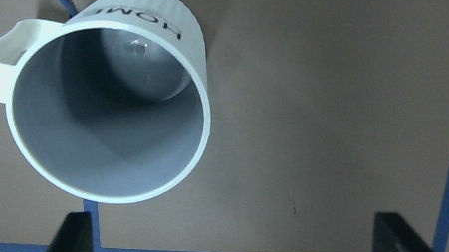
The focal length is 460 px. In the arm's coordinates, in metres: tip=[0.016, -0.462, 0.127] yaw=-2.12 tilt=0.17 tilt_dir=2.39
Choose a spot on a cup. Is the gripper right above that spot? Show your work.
Cup: pixel (112, 106)
Going straight down, the gripper lands at: (221, 91)
Gap right in the image ≈ -0.066 m
Gap up in the image ≈ -0.005 m
Image right, in the arm's axes = (cos(yaw), sin(yaw)) = (cos(-2.12), sin(-2.12)) = (-0.522, -0.853)
Image up, in the arm's axes = (-sin(yaw), cos(yaw)) = (0.853, -0.522)
Move = gap right · image right + gap up · image up = -0.066 · (-0.522, -0.853) + (-0.005) · (0.853, -0.522) = (0.030, 0.059) m
Goal = tip + move = (0.016, -0.462) + (0.030, 0.059) = (0.046, -0.403) m
Distance to move = √(0.030² + 0.059²) = 0.066 m
Lined up (within 0.02 m)? 0.066 ≥ 0.02, so no
